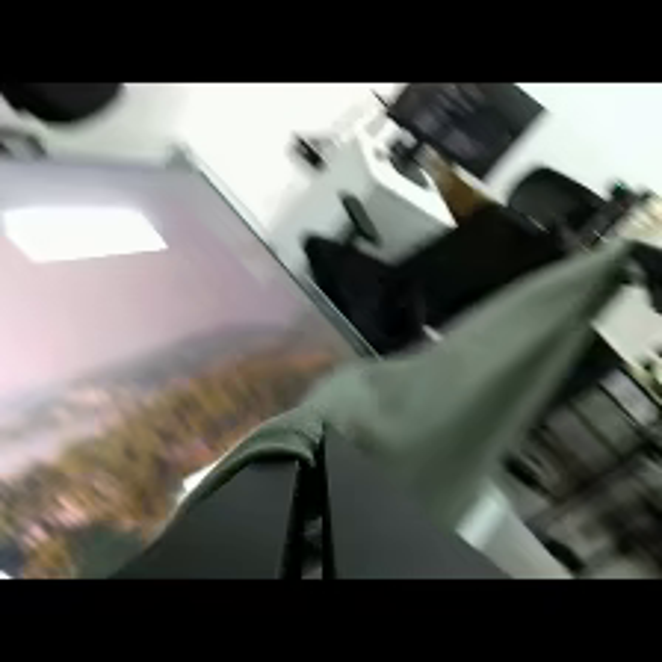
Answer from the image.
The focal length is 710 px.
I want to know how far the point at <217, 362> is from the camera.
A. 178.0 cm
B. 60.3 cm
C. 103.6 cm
C. 103.6 cm
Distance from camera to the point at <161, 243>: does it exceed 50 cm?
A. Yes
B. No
A. Yes
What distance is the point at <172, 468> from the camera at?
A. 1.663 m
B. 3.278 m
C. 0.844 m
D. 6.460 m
C. 0.844 m
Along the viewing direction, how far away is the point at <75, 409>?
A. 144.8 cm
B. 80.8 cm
B. 80.8 cm
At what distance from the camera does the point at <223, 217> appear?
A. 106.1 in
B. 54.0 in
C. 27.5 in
B. 54.0 in
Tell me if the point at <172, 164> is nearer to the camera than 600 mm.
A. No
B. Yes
A. No
